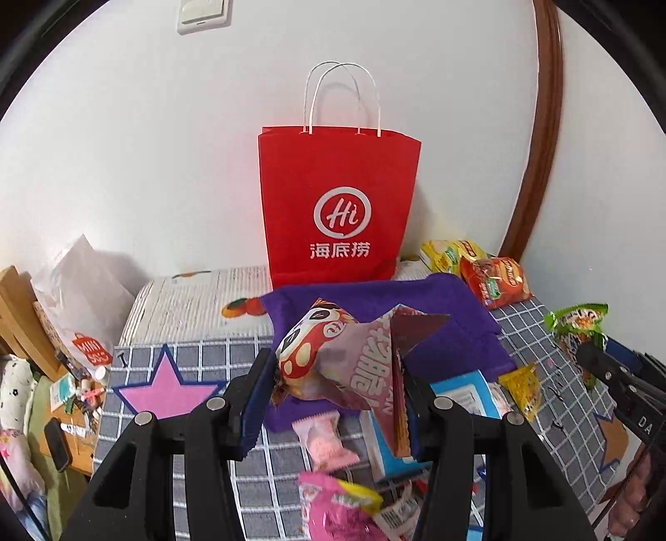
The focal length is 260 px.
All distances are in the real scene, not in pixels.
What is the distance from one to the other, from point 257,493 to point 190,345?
0.752 feet

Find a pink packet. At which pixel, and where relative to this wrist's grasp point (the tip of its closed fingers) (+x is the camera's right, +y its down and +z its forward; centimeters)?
(329,504), offset (0.1, 15.6, 3.6)

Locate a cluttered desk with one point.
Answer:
(63,395)

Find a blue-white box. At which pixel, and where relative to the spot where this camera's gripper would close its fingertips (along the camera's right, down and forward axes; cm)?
(470, 395), offset (16.3, 8.8, 11.2)

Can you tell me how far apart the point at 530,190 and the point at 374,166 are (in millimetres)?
553

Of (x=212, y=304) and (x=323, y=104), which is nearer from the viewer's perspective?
(x=323, y=104)

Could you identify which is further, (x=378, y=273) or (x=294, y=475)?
(x=378, y=273)

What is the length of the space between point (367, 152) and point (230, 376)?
35.1 cm

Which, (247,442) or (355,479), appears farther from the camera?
(355,479)

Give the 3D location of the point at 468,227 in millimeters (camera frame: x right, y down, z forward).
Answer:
(367, -161, 590)

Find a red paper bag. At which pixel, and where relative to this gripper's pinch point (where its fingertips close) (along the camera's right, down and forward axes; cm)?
(337, 208), offset (1.3, -14.8, 21.9)

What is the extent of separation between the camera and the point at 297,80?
0.308 metres

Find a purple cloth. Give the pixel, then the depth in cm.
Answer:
[441,304], 42.4 cm

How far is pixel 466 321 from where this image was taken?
15.49 inches

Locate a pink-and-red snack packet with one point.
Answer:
(346, 362)

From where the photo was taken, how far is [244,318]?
40.0 cm

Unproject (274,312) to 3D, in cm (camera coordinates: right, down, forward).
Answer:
(-8.1, 3.6, 37.9)

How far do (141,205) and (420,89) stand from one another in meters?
0.565

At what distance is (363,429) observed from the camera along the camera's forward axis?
263 mm

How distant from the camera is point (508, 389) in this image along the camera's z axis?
0.294 metres

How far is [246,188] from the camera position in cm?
41.2

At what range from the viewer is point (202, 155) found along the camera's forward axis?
0.351 metres

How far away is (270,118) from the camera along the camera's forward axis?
13.48 inches
